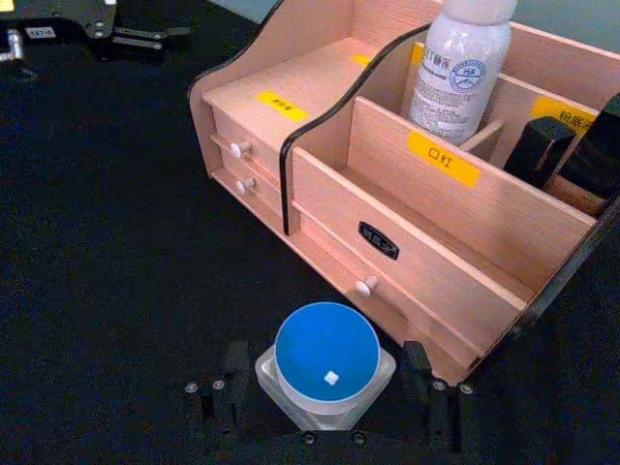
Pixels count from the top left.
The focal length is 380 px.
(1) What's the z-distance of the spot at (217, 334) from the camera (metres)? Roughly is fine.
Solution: 0.26 metres
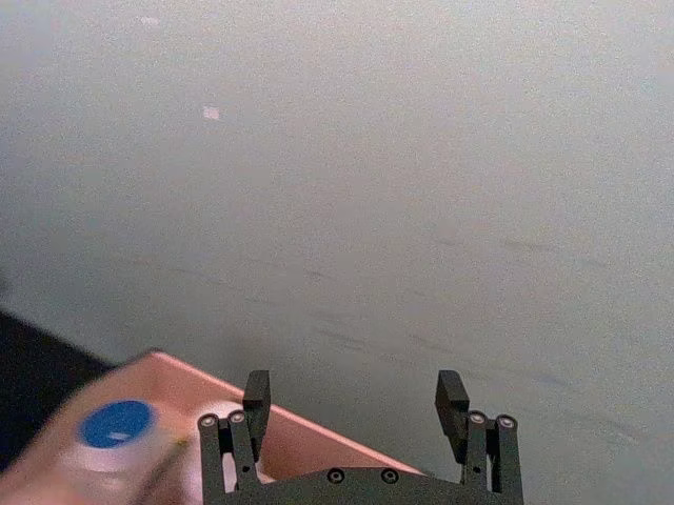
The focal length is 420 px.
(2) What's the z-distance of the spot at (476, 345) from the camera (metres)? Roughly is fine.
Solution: 0.35 metres
